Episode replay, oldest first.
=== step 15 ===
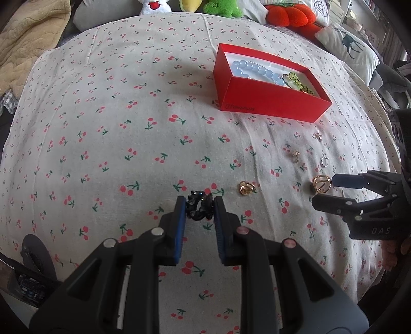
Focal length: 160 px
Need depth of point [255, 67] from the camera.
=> It's 186 mm away.
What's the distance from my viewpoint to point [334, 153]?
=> Its depth is about 186 mm.
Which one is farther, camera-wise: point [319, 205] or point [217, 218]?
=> That's point [319, 205].
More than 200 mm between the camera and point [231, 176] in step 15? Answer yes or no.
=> No
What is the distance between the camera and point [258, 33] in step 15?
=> Roughly 310 mm.
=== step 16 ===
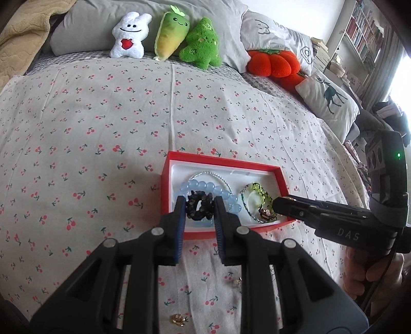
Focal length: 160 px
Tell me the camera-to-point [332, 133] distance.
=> 486 mm, roughly.
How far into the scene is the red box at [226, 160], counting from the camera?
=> Looks like 202 mm.
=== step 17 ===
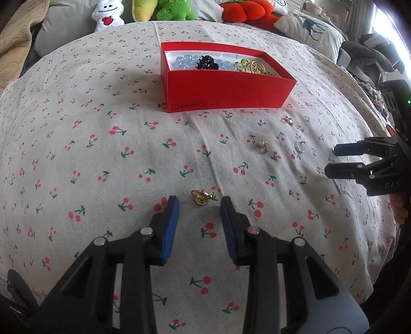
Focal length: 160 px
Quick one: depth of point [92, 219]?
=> Roughly 100 mm.
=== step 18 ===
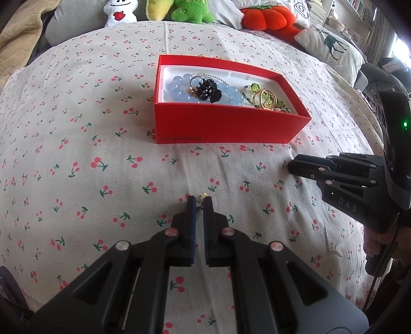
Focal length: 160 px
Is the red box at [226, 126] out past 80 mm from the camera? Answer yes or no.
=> Yes
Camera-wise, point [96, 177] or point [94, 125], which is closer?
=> That's point [96, 177].
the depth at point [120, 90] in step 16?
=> Close to 266 mm.
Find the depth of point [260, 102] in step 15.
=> Point [260, 102] in step 15 sits about 181 mm away.
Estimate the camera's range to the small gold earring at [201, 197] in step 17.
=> Somewhere near 125 mm.
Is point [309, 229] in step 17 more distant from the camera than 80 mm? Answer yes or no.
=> Yes
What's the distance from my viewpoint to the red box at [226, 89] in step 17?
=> The depth is 165 mm.
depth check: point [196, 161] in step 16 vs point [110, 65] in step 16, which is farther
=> It would be point [110, 65] in step 16.
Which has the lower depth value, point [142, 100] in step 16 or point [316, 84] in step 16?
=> Point [142, 100] in step 16, by the look of it.
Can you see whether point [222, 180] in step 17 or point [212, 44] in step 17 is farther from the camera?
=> The farther one is point [212, 44] in step 17.
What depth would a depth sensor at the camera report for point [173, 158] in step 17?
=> Maybe 138 mm.
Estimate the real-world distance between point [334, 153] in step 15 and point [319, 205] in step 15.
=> Looks like 126 mm.
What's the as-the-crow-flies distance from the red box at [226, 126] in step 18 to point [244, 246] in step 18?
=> That's roughly 112 mm.
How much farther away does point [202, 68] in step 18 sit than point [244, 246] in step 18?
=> By about 107 mm.
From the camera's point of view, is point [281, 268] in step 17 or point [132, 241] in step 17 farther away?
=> Point [281, 268] in step 17 sits farther back.
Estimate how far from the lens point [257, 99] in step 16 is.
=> Roughly 414 mm.
